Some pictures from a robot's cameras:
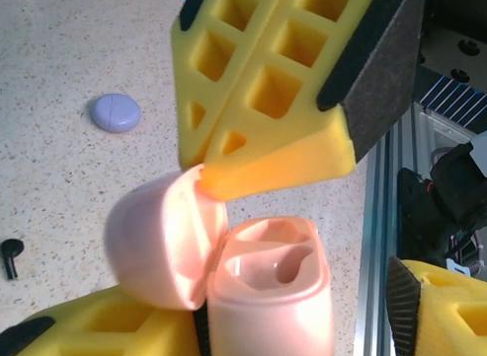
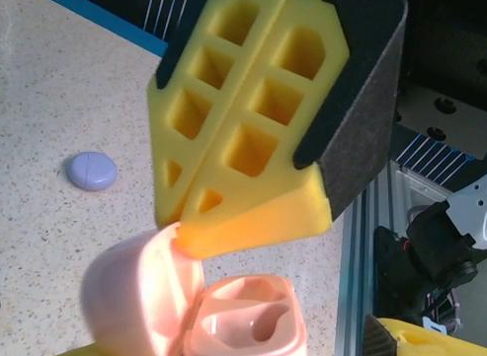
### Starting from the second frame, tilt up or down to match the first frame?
down

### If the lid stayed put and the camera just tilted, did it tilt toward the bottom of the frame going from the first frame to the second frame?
no

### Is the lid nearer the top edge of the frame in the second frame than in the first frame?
no

